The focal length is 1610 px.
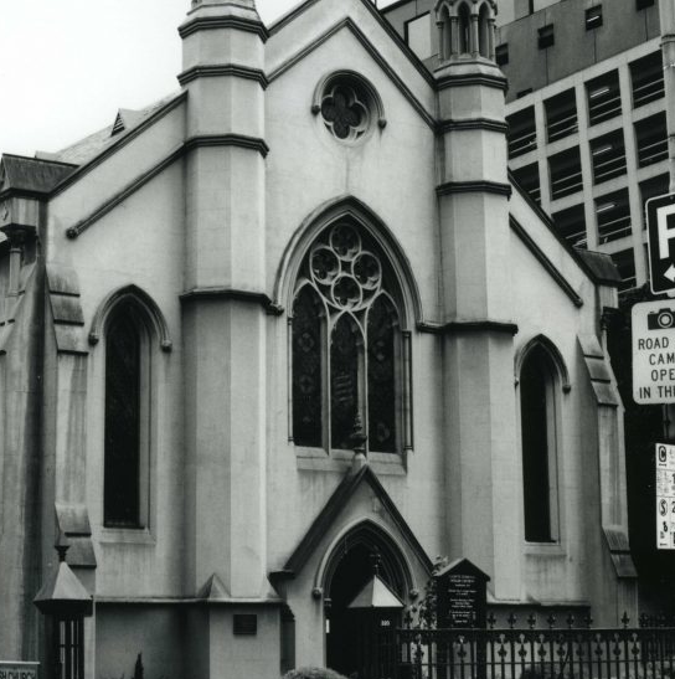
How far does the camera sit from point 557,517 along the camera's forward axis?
108ft

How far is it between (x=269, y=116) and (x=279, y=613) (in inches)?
364

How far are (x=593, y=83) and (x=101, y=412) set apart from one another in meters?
32.9

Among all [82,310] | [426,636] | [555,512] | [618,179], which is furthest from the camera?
[618,179]

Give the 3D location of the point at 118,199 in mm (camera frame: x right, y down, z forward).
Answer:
(-3915, -2507, 28539)

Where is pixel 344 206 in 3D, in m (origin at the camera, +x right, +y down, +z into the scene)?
(0.13, -2.58, 31.25)

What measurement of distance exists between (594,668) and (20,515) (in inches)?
386

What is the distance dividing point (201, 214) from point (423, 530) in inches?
301

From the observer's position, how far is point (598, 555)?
33.2 meters

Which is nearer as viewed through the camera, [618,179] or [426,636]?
[426,636]

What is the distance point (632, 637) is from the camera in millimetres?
23382

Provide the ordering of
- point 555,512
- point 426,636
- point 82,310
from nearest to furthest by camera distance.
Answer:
1. point 426,636
2. point 82,310
3. point 555,512

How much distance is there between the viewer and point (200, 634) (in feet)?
90.8

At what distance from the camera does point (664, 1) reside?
17.3m

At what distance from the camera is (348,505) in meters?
29.6

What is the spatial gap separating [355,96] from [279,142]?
2.54 meters

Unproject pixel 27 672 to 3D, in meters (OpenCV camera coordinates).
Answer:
(-3.71, 3.99, 19.22)

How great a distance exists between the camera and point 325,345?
3057 cm

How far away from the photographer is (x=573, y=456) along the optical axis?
33.5m

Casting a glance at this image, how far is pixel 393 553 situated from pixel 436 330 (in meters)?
4.64

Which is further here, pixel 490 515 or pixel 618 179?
pixel 618 179

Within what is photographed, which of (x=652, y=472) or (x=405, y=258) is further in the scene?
(x=652, y=472)

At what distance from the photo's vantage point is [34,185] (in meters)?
27.5
